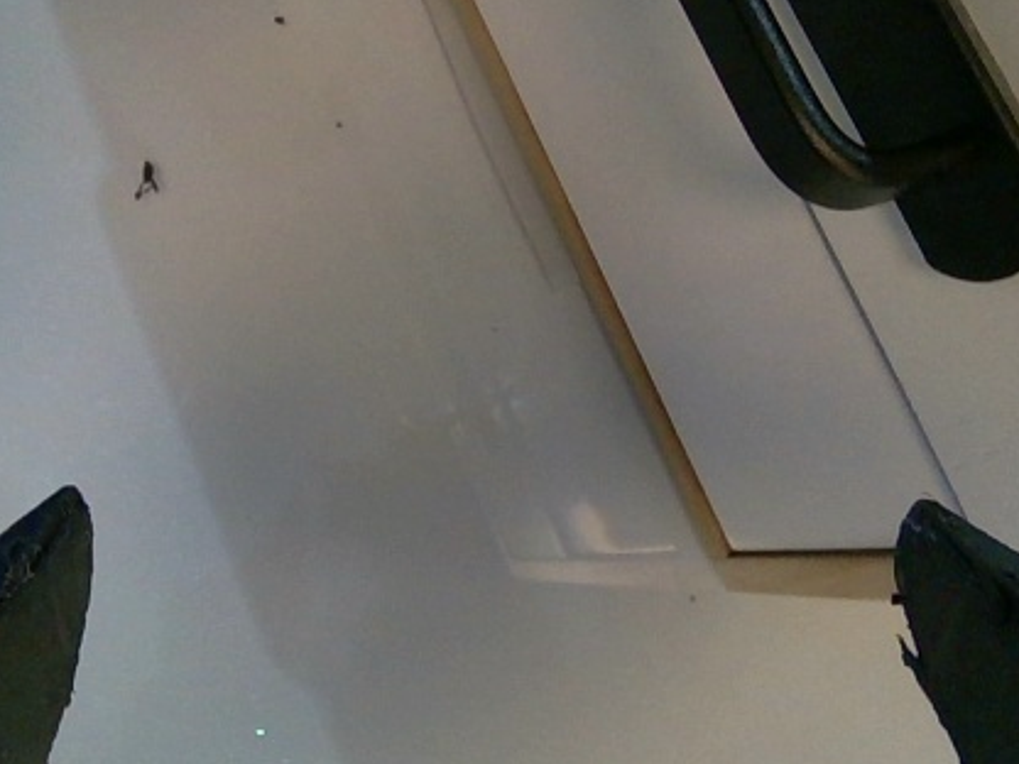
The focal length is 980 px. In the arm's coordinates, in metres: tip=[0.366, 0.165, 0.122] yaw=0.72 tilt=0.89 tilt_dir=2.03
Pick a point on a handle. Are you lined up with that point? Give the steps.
Handle: pixel (804, 6)
Where the gripper would land, going straight down: (217, 596)
Gap right in the image ≈ 0.071 m
Gap up in the image ≈ 0.096 m
Image right, in the arm's axes = (cos(yaw), sin(yaw)) = (cos(0.72), sin(0.72)) = (0.752, 0.659)
Image up, in the arm's axes = (-sin(yaw), cos(yaw)) = (-0.659, 0.752)
Move = gap right × image right + gap up × image up = 0.071 × (0.752, 0.659) + 0.096 × (-0.659, 0.752) = (-0.010, 0.119) m
New position = tip + move = (0.366, 0.165) + (-0.010, 0.119) = (0.356, 0.284) m
Length of the move = √((-0.010)² + 0.119²) = 0.119 m
Lined up (within 0.02 m)? 0.119 ≥ 0.02, so no
